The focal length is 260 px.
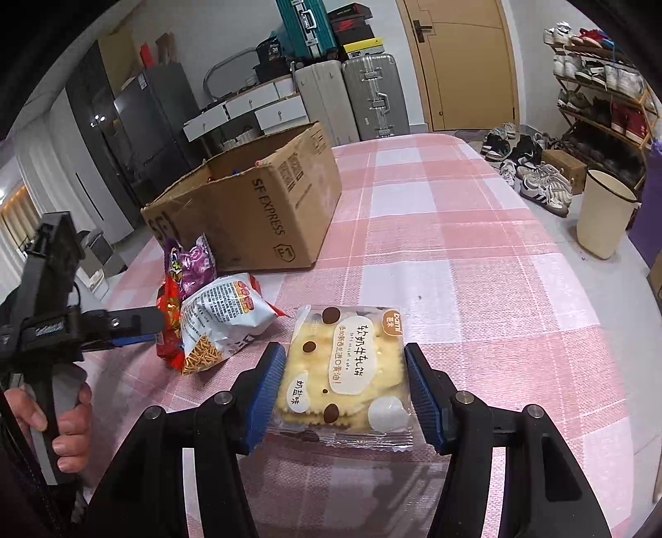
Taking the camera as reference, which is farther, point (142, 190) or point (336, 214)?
point (142, 190)

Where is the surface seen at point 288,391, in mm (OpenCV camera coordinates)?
(-25, 48, 111)

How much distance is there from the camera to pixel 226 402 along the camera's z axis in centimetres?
6.9

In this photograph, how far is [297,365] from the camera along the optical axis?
0.119 meters

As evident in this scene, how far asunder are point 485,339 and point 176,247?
1.083ft

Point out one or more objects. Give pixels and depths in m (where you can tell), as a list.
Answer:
- red bag (168, 314): 0.189 m
- open cardboard box (248, 215): 0.214 m
- cream bucket (603, 215)
- white noodle-snack bag (224, 318): 0.187 m
- purple bag (191, 265): 0.242 m
- shoe rack (600, 91)

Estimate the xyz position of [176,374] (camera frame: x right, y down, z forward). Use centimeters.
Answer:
(-16.6, 8.7, 20.6)

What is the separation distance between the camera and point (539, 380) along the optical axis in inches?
4.88

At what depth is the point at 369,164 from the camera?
43.0cm

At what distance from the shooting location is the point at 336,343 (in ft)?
0.413

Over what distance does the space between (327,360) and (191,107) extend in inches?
132.35

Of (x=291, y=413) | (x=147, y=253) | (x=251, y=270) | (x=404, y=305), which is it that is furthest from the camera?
(x=147, y=253)

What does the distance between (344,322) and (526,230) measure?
23.4cm

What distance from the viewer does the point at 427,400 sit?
80mm

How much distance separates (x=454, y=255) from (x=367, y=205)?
0.146 metres

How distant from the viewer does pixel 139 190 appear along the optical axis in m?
2.491

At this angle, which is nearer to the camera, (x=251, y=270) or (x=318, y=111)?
(x=251, y=270)

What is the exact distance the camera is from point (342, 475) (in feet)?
0.404
